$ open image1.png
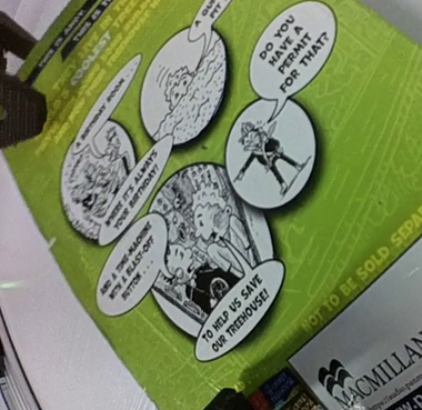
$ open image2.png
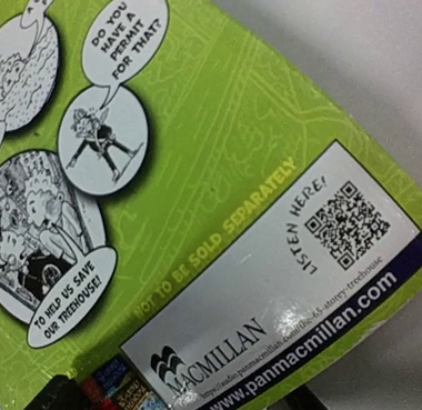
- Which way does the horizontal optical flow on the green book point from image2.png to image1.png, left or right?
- Right.
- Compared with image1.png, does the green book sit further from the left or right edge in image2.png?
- Right.
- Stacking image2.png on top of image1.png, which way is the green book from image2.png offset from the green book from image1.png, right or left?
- Left.
